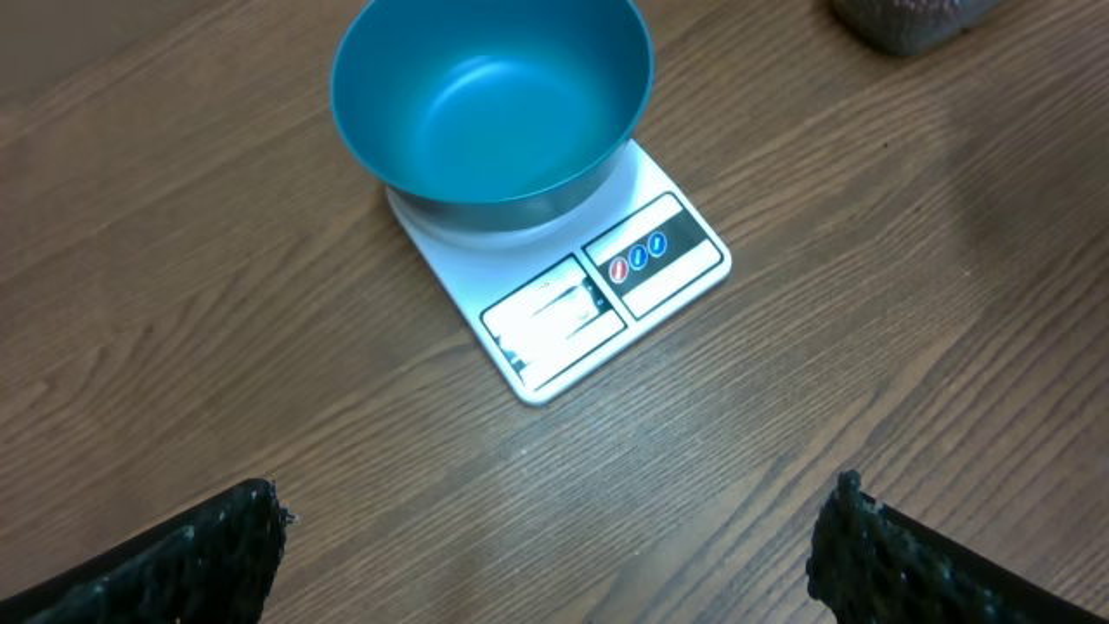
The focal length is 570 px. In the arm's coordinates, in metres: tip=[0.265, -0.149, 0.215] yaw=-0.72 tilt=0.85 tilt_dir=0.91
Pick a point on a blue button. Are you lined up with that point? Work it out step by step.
Blue button: at (655, 243)
Spot straight below the gripper: (577, 536)
Error right in the picture ≈ 0.048 m
Error up in the picture ≈ 0.163 m
Picture right, in the arm's axes = (cos(yaw), sin(yaw)) = (cos(-0.72), sin(-0.72)) = (0.752, -0.659)
Picture up, in the arm's axes = (-sin(yaw), cos(yaw)) = (0.659, 0.752)
Move = error right · picture right + error up · picture up = 0.048 · (0.752, -0.659) + 0.163 · (0.659, 0.752) = (0.144, 0.091) m
Goal = tip + move = (0.265, -0.149) + (0.144, 0.091) = (0.409, -0.058) m
Distance to move = √(0.144² + 0.091²) = 0.170 m
Lined up (within 0.02 m)? 0.170 ≥ 0.02, so no
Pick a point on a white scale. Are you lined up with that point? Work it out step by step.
White scale: at (564, 286)
Spot straight below the gripper: (577, 536)
Error right in the picture ≈ -0.007 m
Error up in the picture ≈ 0.135 m
Picture right, in the arm's axes = (cos(yaw), sin(yaw)) = (cos(-0.72), sin(-0.72)) = (0.752, -0.659)
Picture up, in the arm's axes = (-sin(yaw), cos(yaw)) = (0.659, 0.752)
Move = error right · picture right + error up · picture up = -0.007 · (0.752, -0.659) + 0.135 · (0.659, 0.752) = (0.084, 0.106) m
Goal = tip + move = (0.265, -0.149) + (0.084, 0.106) = (0.349, -0.043) m
Distance to move = √(0.084² + 0.106²) = 0.135 m
Lined up (within 0.02 m)? 0.135 ≥ 0.02, so no
